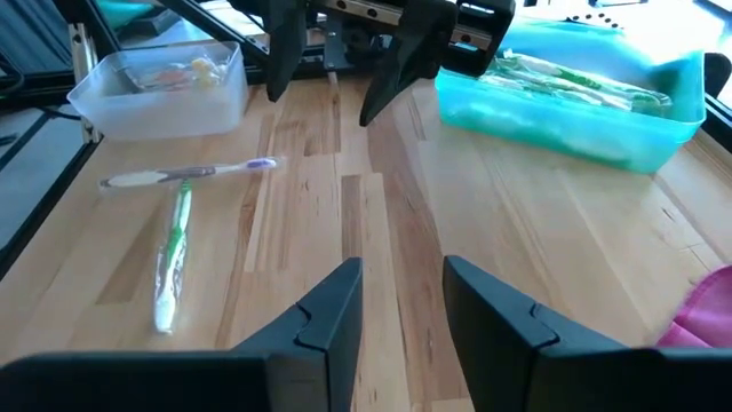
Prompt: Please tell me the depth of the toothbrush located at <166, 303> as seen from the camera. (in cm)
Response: Approximately 29.6 centimetres.

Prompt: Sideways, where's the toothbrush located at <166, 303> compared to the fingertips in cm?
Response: Left by 17.8 centimetres.

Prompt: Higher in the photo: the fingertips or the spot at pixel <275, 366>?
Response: The fingertips.

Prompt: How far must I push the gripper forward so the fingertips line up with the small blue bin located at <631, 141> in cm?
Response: Approximately 25.5 centimetres.

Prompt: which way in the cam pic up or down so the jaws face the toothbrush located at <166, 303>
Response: Down.

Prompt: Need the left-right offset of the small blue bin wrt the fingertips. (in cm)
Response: Right by 23.4 centimetres.

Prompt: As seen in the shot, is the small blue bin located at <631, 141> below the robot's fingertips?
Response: No.

